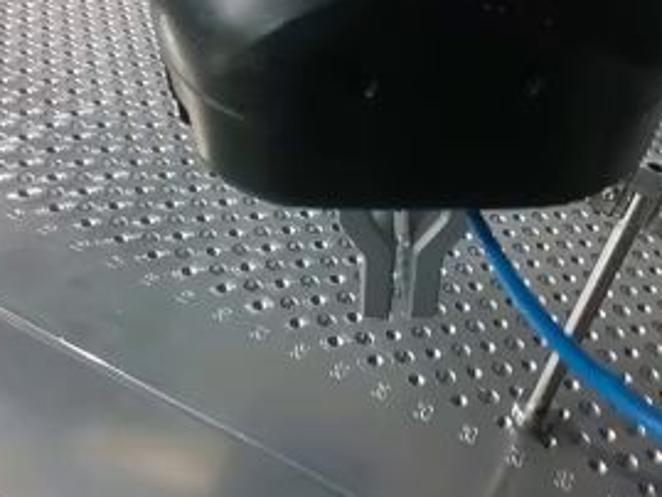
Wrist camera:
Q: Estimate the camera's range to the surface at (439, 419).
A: About 30 centimeters.
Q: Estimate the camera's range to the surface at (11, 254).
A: About 35 centimeters.
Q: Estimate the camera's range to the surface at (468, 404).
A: About 31 centimeters.
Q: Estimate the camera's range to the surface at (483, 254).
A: About 40 centimeters.
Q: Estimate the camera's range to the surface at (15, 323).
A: About 31 centimeters.
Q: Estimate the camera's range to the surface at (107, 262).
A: About 35 centimeters.
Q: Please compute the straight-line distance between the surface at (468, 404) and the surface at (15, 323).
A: About 19 centimeters.
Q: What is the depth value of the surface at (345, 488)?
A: About 27 centimeters.
